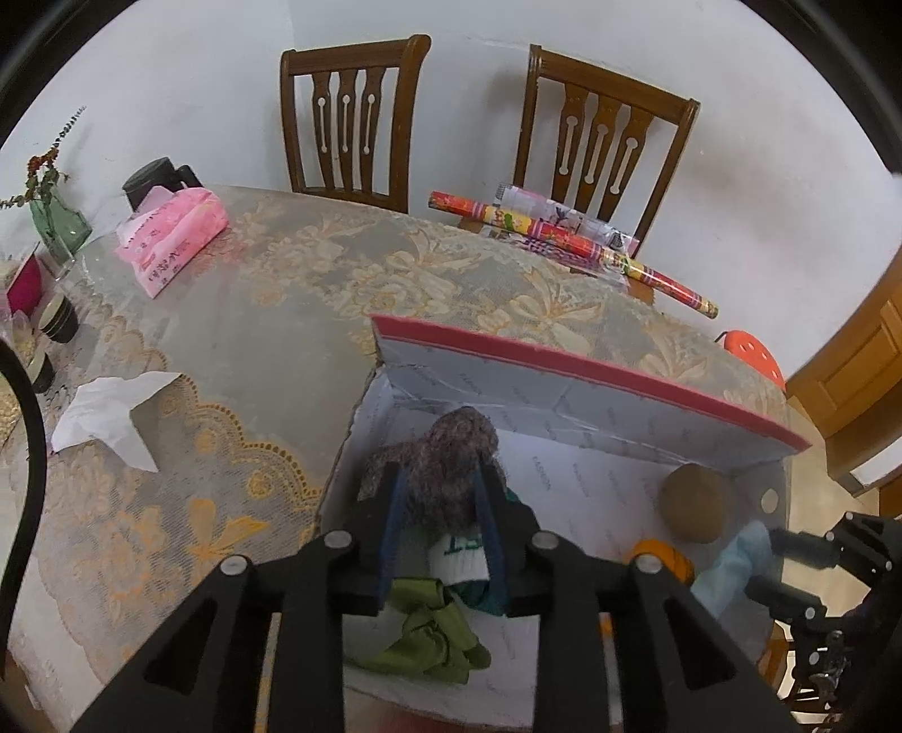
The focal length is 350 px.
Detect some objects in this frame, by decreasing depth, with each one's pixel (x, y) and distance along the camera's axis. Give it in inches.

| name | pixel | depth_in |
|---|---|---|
| pink tissue packet | [157, 243] | 10.3 |
| white cardboard box | [589, 445] | 8.1 |
| brown round ball | [692, 501] | 6.2 |
| orange object | [682, 568] | 5.6 |
| green cloth | [436, 641] | 5.5 |
| gray fuzzy plush toy | [441, 464] | 5.3 |

